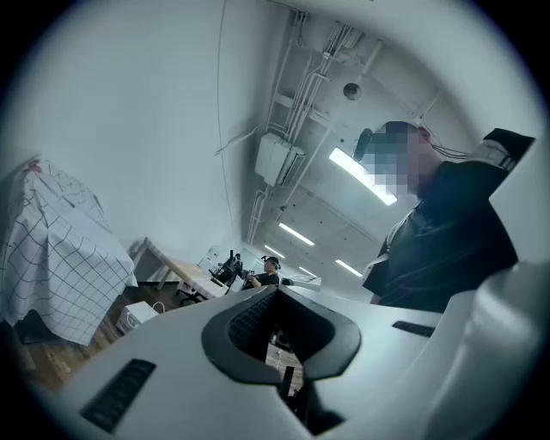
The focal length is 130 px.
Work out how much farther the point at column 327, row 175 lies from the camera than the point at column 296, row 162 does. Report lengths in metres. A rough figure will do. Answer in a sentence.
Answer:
Depth-wise, the point at column 327, row 175 exceeds the point at column 296, row 162 by 0.5 metres.
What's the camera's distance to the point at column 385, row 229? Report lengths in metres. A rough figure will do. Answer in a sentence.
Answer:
The camera is separated from the point at column 385, row 229 by 2.8 metres.
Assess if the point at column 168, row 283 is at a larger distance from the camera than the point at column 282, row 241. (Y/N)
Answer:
N
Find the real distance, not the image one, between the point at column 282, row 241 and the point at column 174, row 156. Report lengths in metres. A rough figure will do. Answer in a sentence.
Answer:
The distance separating the point at column 282, row 241 and the point at column 174, row 156 is roughly 5.1 metres.
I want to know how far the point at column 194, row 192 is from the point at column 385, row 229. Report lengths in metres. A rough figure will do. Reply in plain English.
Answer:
Straight-line distance, the point at column 194, row 192 to the point at column 385, row 229: 4.2 metres.
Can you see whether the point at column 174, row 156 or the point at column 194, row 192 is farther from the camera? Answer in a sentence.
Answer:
Looking at the point at column 174, row 156 and the point at column 194, row 192, the one further back is the point at column 194, row 192.
